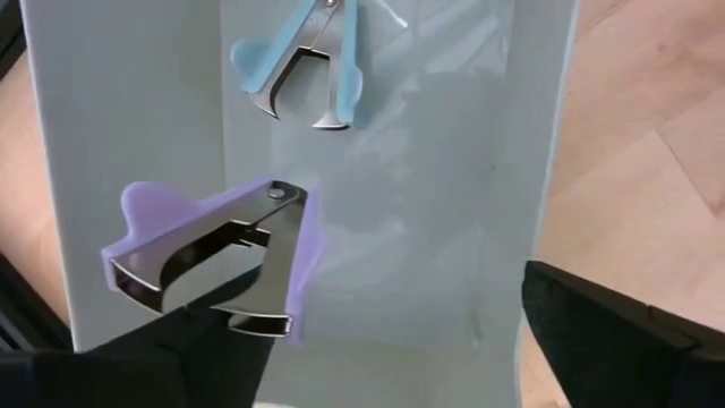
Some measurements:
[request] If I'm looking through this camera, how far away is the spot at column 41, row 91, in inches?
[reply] ~3.6 in.
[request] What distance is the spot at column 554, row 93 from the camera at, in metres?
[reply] ~0.097 m.
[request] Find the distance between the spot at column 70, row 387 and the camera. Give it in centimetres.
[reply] ~4.0 cm.
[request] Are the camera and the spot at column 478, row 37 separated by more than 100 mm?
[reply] Yep.
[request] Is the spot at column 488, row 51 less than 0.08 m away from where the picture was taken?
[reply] Nope.
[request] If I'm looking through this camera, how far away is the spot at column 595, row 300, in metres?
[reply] ~0.076 m.
